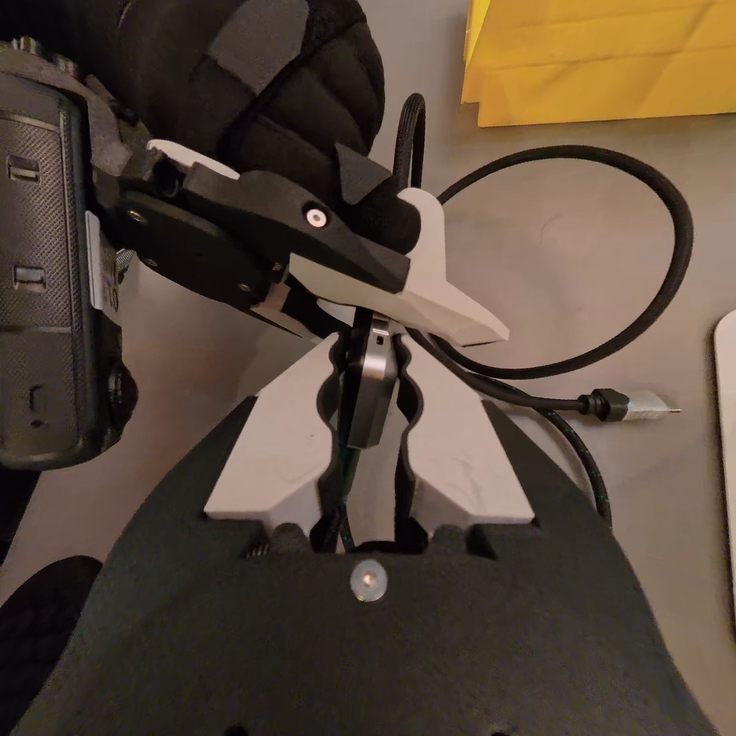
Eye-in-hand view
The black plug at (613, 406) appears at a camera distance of 19.2 centimeters.
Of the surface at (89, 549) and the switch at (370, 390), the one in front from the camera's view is the switch at (370, 390).
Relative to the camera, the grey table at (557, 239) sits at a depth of 25.6 centimeters.
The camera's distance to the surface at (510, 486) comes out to 6.9 centimeters.
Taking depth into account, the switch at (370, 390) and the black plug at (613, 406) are 17.2 centimeters apart.
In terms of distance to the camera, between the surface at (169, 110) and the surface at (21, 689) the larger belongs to the surface at (21, 689).
